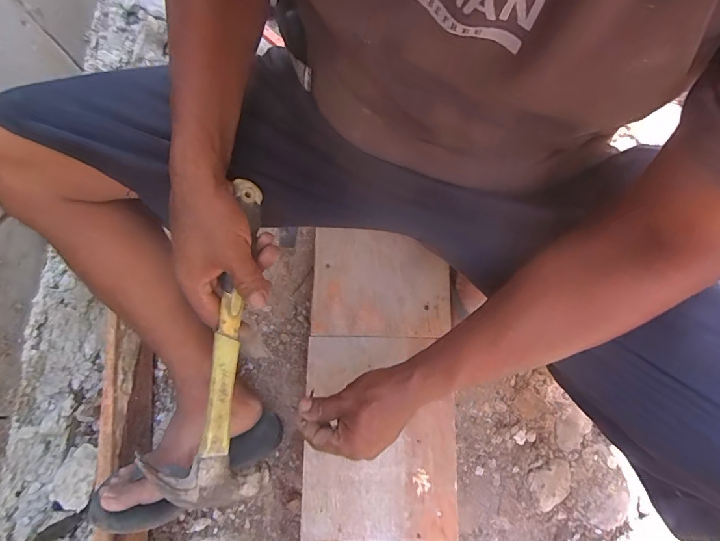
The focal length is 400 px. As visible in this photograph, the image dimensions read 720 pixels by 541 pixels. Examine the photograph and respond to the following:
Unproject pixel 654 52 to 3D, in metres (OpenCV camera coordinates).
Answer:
(0.121, -0.090, 0.165)

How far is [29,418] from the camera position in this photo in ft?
1.91

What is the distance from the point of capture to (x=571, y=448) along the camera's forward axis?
1.948 ft

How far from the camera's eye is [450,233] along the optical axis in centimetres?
38.6

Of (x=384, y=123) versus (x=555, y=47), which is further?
(x=384, y=123)

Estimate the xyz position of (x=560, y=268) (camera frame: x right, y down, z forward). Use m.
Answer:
(0.145, -0.002, 0.292)

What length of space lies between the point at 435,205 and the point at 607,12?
0.778 feet

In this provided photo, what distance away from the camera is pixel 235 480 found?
1.176 feet

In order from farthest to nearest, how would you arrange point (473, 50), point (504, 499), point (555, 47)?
1. point (504, 499)
2. point (473, 50)
3. point (555, 47)

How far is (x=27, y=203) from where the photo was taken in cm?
38.5

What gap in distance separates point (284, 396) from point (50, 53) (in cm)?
65.8

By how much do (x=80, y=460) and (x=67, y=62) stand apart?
2.087ft

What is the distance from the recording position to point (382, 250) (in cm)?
53.9

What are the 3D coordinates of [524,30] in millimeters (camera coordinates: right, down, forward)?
(79, -115, 194)

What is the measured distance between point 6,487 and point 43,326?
0.22 metres

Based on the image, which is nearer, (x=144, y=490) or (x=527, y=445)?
(x=144, y=490)

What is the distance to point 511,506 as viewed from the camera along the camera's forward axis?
58.1 cm

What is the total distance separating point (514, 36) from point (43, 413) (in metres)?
0.75

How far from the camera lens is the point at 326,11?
0.26 meters

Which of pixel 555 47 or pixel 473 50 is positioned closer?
pixel 555 47

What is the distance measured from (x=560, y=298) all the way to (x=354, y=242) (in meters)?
0.29

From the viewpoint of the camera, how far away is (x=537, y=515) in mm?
579

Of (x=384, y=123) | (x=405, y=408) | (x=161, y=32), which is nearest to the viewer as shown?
(x=384, y=123)
